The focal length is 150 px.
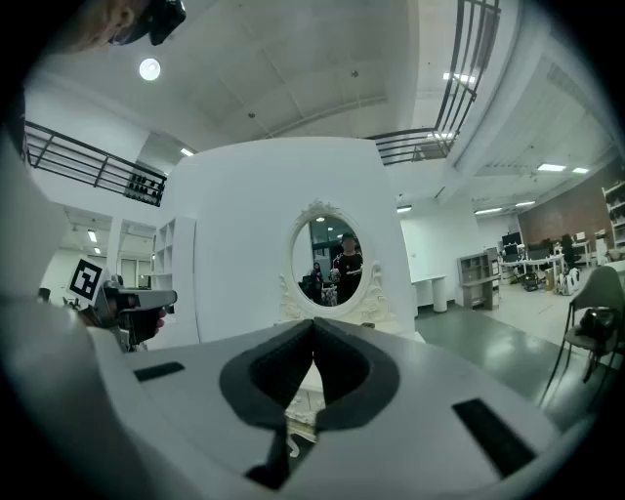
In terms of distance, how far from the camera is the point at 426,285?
3.16m

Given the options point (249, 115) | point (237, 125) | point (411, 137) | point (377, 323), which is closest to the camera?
point (377, 323)

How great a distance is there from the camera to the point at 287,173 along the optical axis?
107.5cm

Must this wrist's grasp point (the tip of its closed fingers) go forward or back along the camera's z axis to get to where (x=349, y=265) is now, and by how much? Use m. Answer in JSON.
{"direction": "forward", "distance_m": 0.749}

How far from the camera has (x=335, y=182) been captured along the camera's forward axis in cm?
92.8

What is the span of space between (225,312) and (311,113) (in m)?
5.45

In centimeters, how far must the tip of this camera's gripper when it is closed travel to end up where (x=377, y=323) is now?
78.2

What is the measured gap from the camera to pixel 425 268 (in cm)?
327.1

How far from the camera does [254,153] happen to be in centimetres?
128.2

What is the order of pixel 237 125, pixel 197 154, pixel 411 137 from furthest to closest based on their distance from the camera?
pixel 237 125
pixel 411 137
pixel 197 154

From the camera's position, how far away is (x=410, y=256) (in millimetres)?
3469

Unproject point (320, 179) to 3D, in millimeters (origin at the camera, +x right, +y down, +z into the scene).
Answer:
(69, -478, 968)

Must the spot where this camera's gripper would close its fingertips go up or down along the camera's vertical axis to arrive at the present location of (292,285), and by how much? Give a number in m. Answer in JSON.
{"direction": "down", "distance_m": 0.186}

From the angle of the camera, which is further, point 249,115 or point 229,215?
point 249,115

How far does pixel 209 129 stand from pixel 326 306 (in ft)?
19.59

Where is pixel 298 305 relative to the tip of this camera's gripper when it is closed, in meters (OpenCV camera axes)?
(-0.071, 0.304, 0.775)

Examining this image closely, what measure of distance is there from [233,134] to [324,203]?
211.95 inches

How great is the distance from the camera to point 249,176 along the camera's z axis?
1.25 metres

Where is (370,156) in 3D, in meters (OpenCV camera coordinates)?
(0.408, -0.624, 0.874)

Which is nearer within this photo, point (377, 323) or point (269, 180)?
point (377, 323)

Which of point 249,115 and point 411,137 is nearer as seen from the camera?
point 411,137

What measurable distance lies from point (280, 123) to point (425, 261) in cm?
593.0

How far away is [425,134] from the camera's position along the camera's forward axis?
83.42 inches

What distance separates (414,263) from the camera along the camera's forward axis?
3.40 m

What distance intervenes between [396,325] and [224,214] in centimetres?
165.2

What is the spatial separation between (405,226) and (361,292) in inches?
148.06

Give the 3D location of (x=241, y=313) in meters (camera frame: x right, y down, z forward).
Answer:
(-0.570, 0.545, 1.092)
